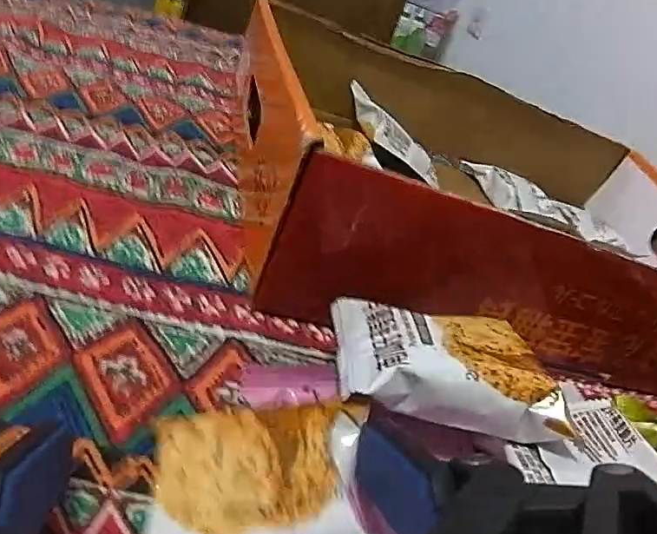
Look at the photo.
Q: Which lies at a shorter distance from the camera: the surface at (3, 48) or the surface at (179, 310)?
A: The surface at (179, 310).
Q: What is the distance between the camera and the surface at (90, 270)?
A: 22.4 centimetres.
Q: Tell me the distance between the camera and the surface at (421, 47).
A: 195.7 centimetres.
Q: Where along the depth axis is the surface at (412, 284), counting from the camera?
A: 24.6 centimetres.
Q: I'd like the distance from the camera to the surface at (167, 390).
A: 19.4 centimetres.
Q: What's the distance to the surface at (92, 345) from the camera position?
A: 19.5 centimetres.
